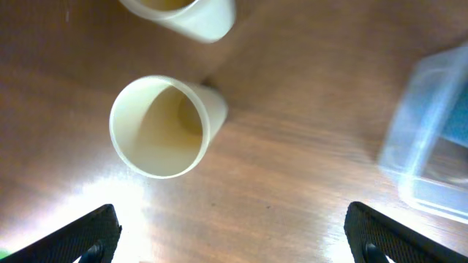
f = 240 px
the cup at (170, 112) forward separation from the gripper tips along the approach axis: 252 mm
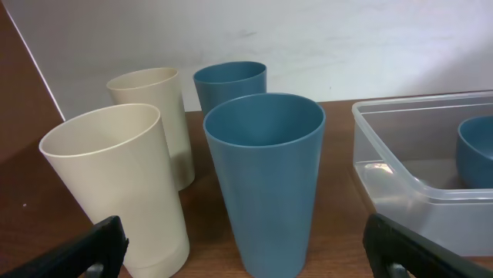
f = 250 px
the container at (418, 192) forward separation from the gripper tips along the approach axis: 100 mm
